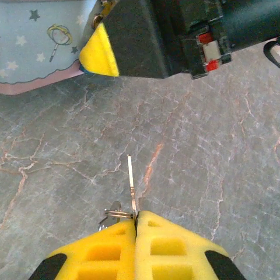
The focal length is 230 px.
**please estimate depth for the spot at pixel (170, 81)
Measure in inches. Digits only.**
12.2

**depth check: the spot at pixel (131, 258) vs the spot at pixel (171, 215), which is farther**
spot at pixel (171, 215)

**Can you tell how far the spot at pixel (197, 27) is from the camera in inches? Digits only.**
4.6

